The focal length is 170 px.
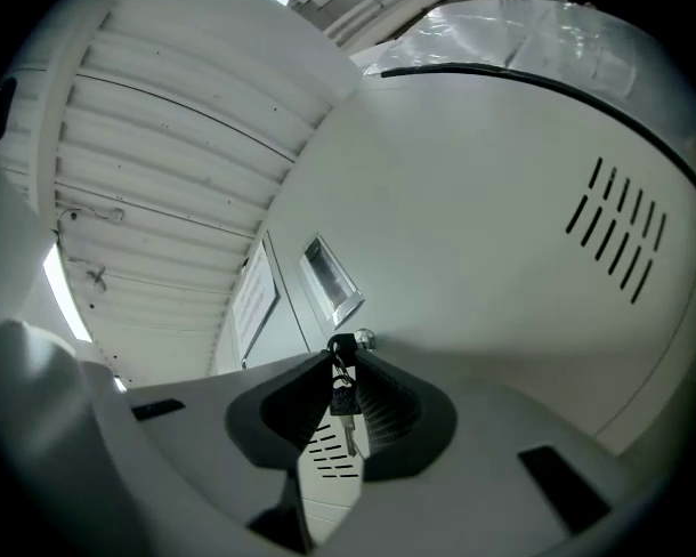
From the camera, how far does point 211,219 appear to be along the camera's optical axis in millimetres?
1083

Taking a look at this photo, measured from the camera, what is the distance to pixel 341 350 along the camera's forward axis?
11.4cm

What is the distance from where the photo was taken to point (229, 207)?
3.618 ft

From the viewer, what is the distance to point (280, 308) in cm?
22.8

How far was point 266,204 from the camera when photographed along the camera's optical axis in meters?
1.249

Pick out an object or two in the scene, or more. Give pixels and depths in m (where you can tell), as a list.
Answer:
- black-headed key [342, 346]: 0.115 m
- spare key [345, 406]

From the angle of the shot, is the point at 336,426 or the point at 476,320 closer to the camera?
the point at 476,320

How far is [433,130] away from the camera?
0.112 meters

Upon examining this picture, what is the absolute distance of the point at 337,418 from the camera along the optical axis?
139 mm

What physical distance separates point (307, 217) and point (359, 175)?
0.089 meters

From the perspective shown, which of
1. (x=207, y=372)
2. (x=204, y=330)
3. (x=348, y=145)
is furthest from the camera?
(x=207, y=372)

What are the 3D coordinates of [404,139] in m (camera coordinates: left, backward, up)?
(-0.054, -0.131, 0.131)

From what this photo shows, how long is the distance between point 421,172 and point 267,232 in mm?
284

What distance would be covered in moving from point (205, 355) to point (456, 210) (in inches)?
132.62

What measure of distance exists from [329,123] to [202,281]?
1.831 meters

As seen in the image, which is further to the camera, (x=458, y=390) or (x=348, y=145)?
(x=348, y=145)

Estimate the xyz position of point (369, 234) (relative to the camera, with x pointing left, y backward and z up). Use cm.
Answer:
(-1.8, -14.5, 3.8)

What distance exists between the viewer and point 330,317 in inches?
6.32
